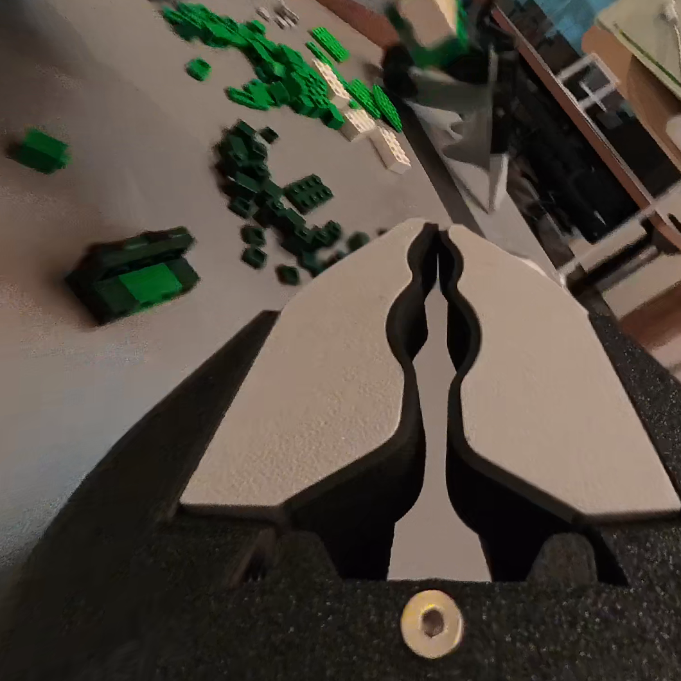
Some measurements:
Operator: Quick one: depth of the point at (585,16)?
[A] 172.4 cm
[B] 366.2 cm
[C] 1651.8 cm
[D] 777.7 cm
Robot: B
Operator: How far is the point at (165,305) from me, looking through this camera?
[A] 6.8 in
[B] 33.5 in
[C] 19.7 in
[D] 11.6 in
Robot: A
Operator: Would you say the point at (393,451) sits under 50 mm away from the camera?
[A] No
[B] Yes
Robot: A
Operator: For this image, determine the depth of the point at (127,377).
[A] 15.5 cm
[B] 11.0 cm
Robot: A
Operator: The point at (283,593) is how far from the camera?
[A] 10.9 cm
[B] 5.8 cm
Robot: B
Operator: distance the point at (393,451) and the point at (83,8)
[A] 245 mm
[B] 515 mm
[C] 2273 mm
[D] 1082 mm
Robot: A
